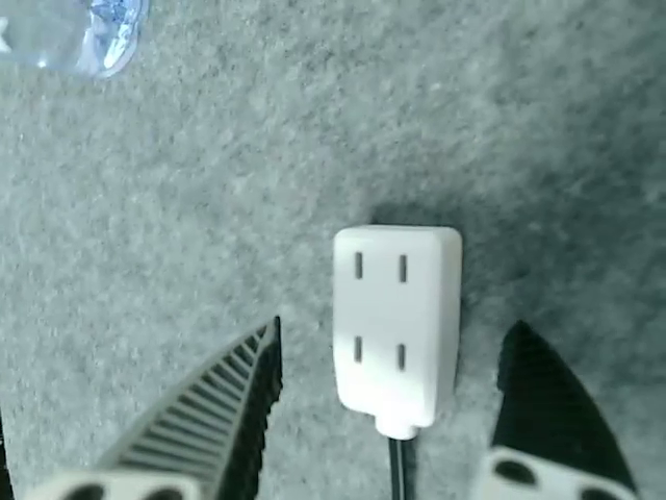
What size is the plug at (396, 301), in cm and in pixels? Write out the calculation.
Real span ≈ 6.2 cm
Opposite edges: (395, 439), (398, 226)
Apparent span = √((398 − 395)² + (439 − 226)²) = 213 px
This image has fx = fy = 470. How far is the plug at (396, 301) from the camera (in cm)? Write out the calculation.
Depth = focal length × real span ÷ apparent span = 470 × 6.2 ÷ 213 = 13.7 cm
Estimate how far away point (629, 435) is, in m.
0.117
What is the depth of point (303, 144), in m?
0.165
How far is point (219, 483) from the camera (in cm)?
7.6
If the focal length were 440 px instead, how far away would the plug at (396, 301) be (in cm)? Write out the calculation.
Depth = focal length × real span ÷ apparent span = 440 × 6.2 ÷ 213 = 12.8 cm
